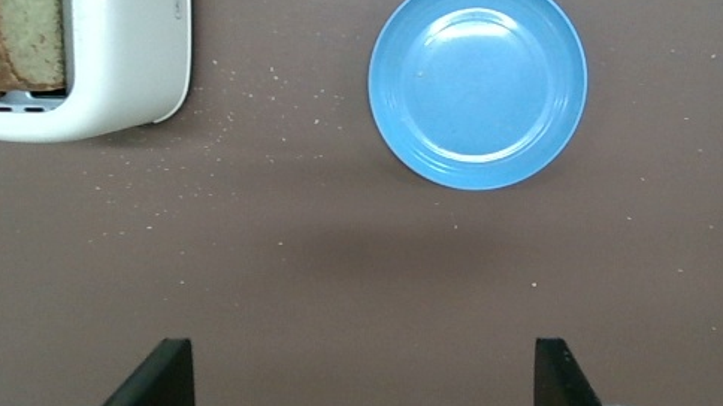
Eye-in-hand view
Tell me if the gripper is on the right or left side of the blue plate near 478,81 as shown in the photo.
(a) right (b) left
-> b
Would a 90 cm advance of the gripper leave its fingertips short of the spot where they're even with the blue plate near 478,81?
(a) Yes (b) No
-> b
